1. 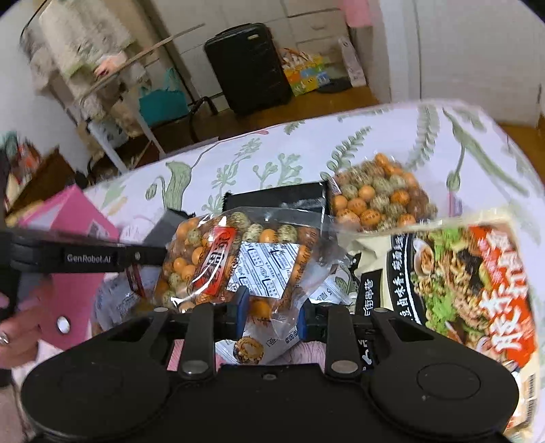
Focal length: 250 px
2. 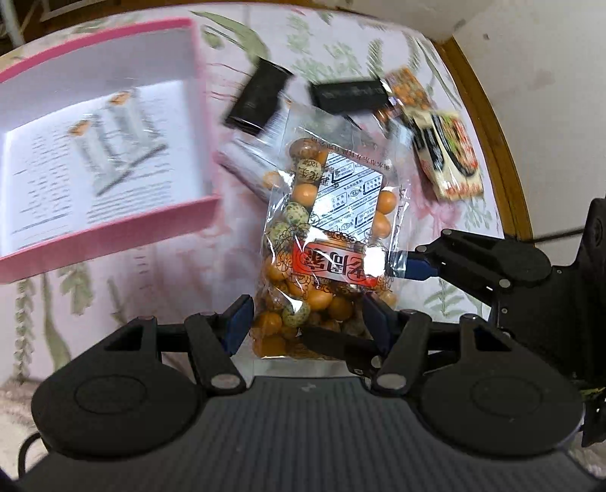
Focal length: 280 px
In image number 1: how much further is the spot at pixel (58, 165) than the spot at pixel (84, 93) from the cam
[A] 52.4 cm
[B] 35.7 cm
[B] 35.7 cm
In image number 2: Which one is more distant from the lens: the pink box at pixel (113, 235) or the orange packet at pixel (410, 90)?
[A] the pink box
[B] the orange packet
[B] the orange packet
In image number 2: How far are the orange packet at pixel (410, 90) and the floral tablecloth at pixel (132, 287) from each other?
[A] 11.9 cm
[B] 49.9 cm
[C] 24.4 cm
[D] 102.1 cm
[B] 49.9 cm
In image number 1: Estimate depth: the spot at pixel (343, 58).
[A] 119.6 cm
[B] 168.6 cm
[A] 119.6 cm
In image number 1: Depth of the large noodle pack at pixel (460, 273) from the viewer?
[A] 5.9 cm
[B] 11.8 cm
[B] 11.8 cm
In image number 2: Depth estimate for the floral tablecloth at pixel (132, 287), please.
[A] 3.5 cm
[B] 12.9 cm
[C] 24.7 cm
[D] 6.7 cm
[C] 24.7 cm
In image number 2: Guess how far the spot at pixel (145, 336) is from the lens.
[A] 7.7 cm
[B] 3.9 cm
[A] 7.7 cm
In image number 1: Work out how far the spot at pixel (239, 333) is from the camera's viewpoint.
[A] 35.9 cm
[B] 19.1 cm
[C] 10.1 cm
[C] 10.1 cm
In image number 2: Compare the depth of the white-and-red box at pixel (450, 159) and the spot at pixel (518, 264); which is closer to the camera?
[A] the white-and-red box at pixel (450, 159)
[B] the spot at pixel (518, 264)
[B] the spot at pixel (518, 264)
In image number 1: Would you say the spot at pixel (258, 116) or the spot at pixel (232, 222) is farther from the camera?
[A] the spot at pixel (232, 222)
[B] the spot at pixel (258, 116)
[B] the spot at pixel (258, 116)
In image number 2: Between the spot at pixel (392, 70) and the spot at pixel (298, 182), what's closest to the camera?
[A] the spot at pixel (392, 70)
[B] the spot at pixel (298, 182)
[B] the spot at pixel (298, 182)
